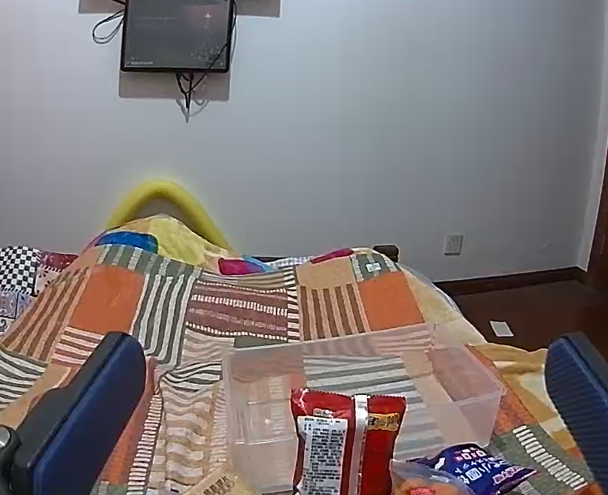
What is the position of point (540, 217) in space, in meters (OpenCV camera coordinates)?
(1.174, -0.134, 2.204)

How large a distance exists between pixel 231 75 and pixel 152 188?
50.8 cm

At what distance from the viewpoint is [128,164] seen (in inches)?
66.64

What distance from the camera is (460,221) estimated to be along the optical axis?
2096 millimetres

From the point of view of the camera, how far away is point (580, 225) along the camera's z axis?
2.282m

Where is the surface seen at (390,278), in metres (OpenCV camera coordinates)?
(0.171, 0.063, 0.954)

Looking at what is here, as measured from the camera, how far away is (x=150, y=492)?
0.414 m

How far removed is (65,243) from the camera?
1.722m

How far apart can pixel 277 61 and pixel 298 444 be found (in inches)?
61.91

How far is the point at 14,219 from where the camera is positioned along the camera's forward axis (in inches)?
64.65

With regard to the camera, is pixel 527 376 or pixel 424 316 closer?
pixel 527 376

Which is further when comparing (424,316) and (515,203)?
(515,203)

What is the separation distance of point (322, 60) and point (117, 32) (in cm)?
77.8

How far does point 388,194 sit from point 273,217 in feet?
1.594

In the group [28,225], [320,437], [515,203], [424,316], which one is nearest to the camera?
[320,437]

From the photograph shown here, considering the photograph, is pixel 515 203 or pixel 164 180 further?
pixel 515 203

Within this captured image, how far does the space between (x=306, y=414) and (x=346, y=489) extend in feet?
0.226

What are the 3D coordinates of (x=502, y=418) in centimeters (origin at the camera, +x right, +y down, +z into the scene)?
(20.5, 18.6, 46.1)

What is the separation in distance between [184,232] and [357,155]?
972 mm

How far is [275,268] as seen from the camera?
1.102m

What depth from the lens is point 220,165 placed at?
1776mm

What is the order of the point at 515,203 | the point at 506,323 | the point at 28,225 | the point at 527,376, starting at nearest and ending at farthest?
the point at 527,376, the point at 28,225, the point at 506,323, the point at 515,203

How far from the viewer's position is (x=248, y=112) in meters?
1.732
